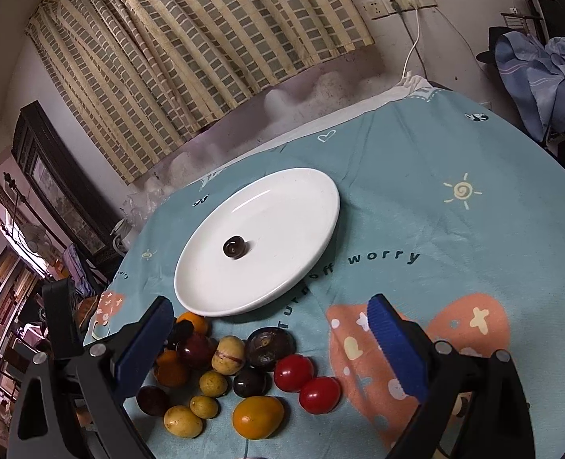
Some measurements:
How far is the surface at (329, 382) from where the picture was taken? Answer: about 14.7 centimetres
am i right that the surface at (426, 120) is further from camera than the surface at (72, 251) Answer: nope
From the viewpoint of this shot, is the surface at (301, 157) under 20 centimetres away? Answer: nope
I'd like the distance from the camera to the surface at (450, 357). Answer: about 5.9 centimetres
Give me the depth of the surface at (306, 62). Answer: about 78.5 centimetres
